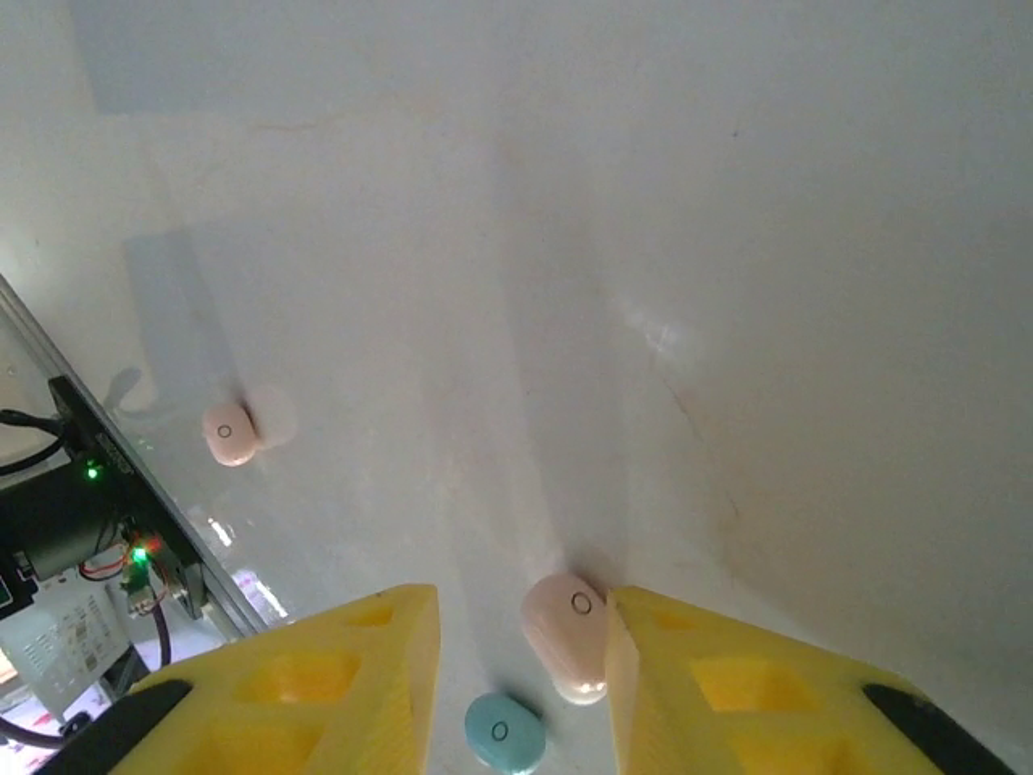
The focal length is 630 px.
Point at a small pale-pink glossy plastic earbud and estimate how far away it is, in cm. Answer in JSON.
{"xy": [560, 612], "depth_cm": 11.6}
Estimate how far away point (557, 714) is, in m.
0.146
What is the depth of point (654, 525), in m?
0.102
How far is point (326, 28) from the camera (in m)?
0.111
